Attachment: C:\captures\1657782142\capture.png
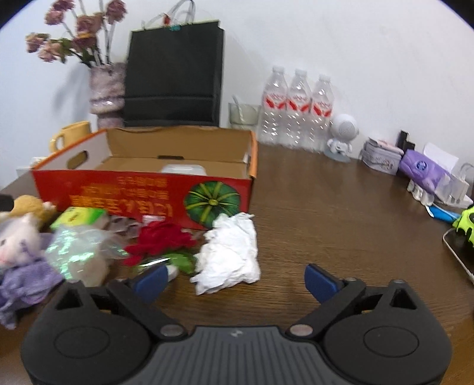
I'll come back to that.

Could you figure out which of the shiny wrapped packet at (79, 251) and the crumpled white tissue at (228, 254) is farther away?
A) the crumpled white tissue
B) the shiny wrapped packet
A
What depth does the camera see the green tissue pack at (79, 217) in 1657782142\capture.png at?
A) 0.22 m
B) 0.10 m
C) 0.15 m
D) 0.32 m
A
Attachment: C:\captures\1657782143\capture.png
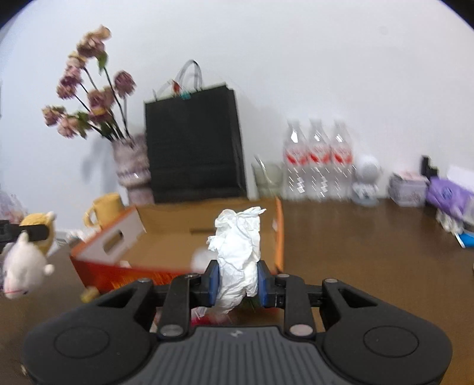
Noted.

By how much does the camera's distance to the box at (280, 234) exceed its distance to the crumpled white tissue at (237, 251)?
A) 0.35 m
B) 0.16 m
B
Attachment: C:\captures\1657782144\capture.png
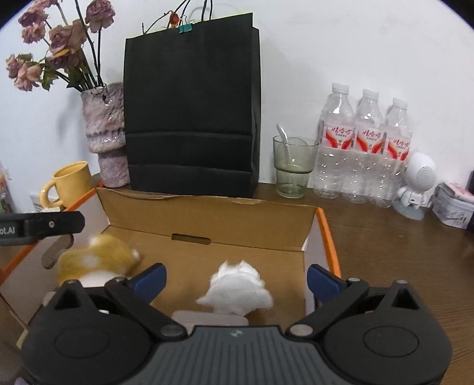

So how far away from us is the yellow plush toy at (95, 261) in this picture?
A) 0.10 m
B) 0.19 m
B
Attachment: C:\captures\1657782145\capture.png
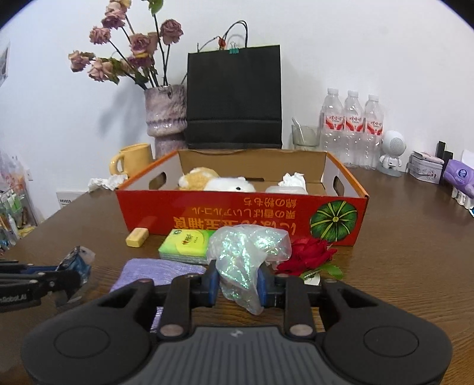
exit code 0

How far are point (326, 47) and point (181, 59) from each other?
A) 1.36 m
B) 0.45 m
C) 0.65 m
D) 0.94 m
B
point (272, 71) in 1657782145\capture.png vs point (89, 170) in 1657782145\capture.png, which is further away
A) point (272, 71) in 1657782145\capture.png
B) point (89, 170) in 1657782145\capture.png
B
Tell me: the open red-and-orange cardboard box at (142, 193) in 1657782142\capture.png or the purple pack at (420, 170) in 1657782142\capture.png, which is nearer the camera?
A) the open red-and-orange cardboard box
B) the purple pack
A
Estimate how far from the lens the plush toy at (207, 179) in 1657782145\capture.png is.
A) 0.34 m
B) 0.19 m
A
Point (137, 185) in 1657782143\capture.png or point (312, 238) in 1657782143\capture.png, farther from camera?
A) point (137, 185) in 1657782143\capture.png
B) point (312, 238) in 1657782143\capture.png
A
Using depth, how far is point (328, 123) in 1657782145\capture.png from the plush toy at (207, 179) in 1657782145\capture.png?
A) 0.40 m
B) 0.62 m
A
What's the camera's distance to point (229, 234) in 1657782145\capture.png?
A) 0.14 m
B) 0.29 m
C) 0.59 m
A
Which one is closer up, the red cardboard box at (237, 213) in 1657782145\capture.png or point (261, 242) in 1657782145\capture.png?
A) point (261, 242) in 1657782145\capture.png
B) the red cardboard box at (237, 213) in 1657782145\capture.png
A
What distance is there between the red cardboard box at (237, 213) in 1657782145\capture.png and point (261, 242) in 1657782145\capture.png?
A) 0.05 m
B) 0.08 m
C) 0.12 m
C
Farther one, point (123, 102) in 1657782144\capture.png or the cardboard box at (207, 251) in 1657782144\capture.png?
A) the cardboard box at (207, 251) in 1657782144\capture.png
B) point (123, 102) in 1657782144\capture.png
B
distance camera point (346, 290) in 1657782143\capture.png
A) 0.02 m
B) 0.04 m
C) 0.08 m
C
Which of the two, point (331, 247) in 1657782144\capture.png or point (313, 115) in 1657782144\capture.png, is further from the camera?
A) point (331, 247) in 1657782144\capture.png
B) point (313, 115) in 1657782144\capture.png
B
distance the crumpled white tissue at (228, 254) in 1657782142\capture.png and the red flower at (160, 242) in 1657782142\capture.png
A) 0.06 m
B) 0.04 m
A
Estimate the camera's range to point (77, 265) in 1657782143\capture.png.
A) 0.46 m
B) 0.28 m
B
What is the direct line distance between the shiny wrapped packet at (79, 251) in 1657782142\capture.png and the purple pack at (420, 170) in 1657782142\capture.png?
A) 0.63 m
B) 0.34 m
A
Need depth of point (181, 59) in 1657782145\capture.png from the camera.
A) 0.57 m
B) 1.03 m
A
